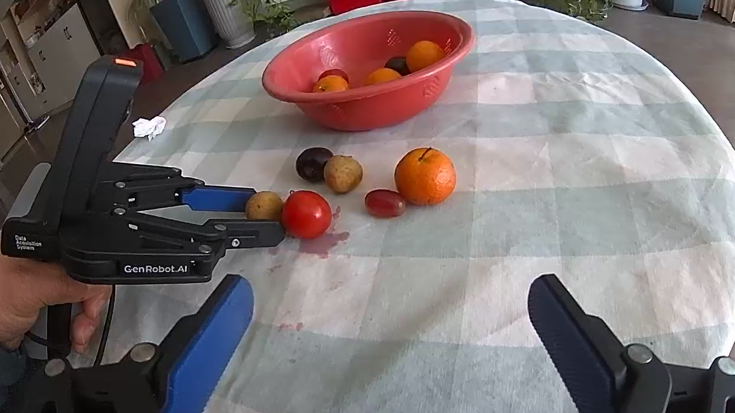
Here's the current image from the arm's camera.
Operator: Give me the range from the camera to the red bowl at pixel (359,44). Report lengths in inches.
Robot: Approx. 15.3 in
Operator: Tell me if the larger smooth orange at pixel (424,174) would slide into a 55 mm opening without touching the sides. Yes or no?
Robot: Yes
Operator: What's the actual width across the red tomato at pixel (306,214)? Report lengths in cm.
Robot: Approx. 3.2 cm
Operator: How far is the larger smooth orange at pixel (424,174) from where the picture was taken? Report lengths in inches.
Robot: Approx. 8.6 in
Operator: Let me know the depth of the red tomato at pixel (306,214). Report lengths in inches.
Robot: Approx. 8.7 in
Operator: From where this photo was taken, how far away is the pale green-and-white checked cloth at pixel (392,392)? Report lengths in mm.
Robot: Approx. 148 mm
